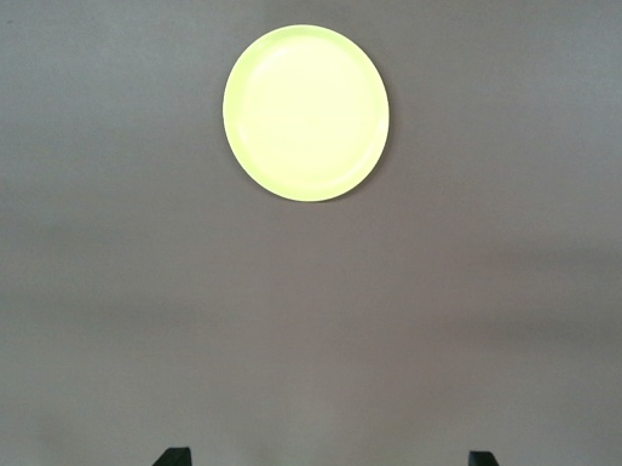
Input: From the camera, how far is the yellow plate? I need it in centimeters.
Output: Around 52.8 cm.
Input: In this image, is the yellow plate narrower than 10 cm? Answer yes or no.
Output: No.
